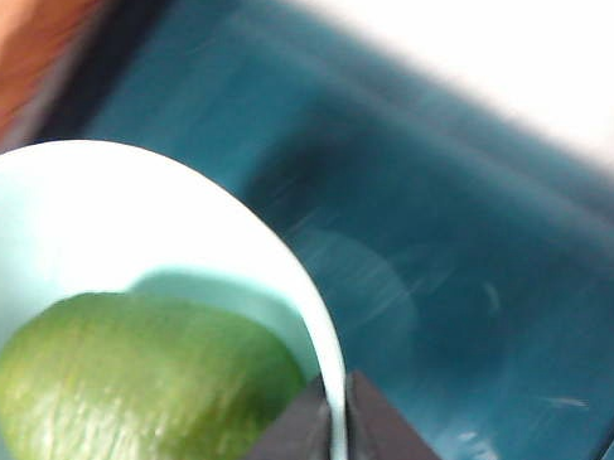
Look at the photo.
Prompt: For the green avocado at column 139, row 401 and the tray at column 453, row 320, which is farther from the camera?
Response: The farther one is the tray.

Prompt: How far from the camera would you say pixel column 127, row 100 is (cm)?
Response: 25.1 centimetres, roughly.

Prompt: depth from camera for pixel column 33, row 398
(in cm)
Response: About 12.1 centimetres from the camera.

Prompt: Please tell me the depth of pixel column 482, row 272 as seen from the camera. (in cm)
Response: Looks like 20.8 centimetres.

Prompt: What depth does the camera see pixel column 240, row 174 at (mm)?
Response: The camera is 235 millimetres from pixel column 240, row 174.

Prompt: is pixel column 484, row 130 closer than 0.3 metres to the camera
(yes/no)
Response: Yes

